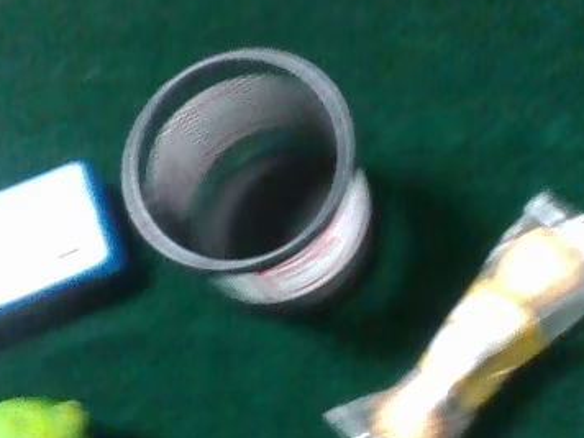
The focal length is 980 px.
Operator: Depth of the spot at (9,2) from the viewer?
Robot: About 54.1 centimeters from the camera.
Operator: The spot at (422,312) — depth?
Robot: That's 44.5 centimeters.
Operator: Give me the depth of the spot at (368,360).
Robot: 44.3 centimeters or so.
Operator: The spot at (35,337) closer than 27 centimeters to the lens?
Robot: No
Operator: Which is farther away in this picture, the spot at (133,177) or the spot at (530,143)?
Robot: I'd go with the spot at (530,143).
